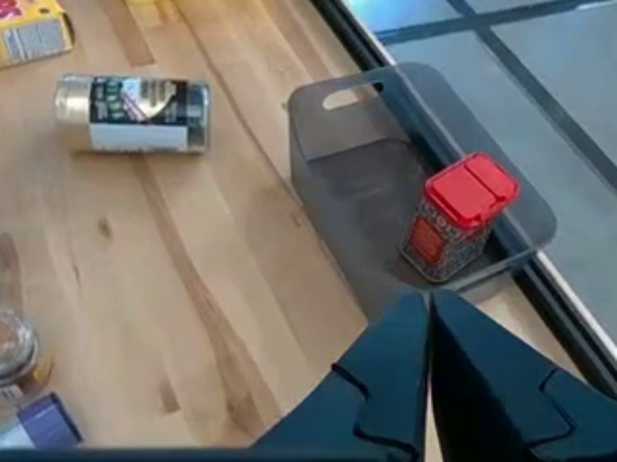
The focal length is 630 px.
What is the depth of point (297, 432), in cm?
6.1
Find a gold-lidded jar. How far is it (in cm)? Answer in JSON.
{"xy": [2, 355], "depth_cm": 34.5}
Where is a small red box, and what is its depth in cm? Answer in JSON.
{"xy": [470, 192], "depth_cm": 44.4}
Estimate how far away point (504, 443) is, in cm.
6.5
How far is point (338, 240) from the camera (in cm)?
46.4
